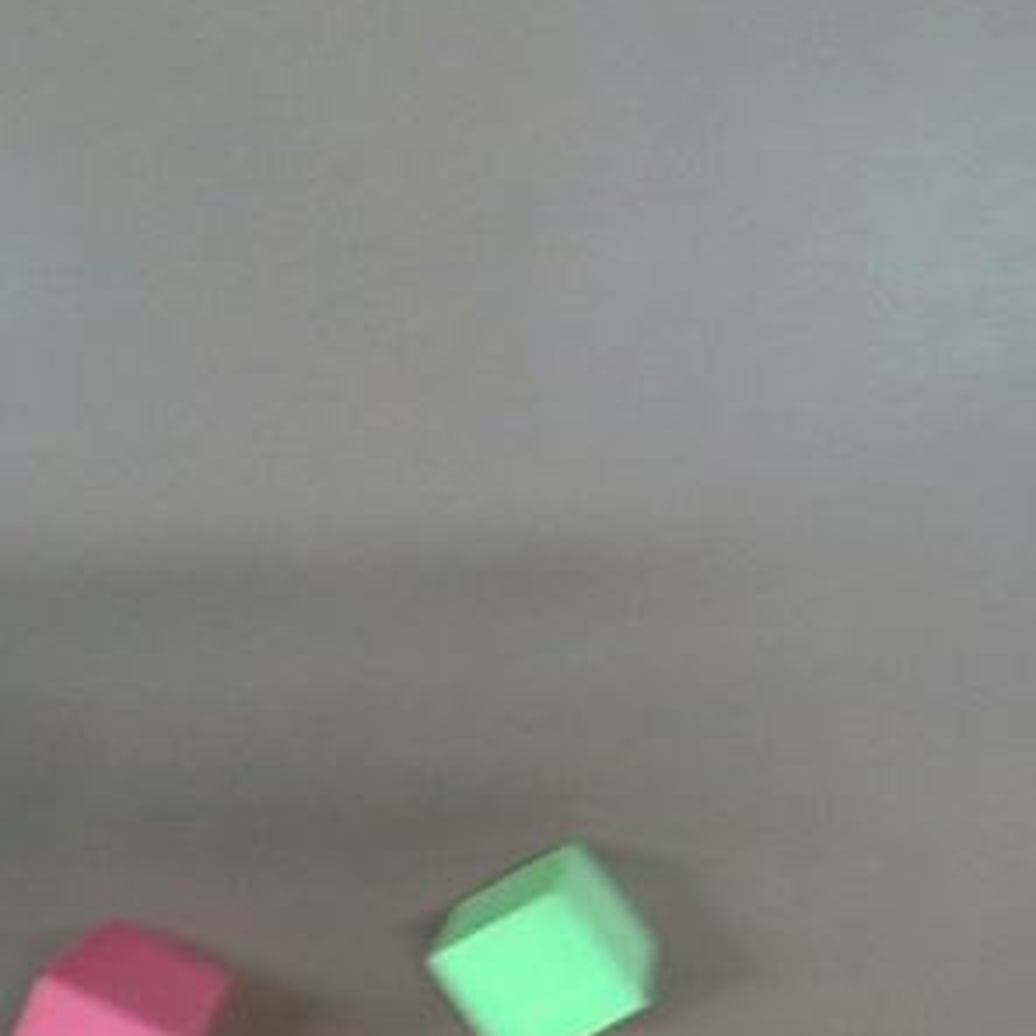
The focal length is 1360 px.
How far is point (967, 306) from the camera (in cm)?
51.5
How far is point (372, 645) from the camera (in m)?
0.557
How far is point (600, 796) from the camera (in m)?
0.569
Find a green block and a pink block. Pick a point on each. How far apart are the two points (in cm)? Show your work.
Green block: at (540, 957), depth ≈ 52.3 cm
Pink block: at (113, 1027), depth ≈ 54.1 cm
Gap in the image plane ≈ 17.7 cm
Depth gap = 54.1 − 52.3 = 1.8 cm
Distance = √(gap in the image plane² + depth gap²) = √(17.7² + 1.8²) = 17.8 cm
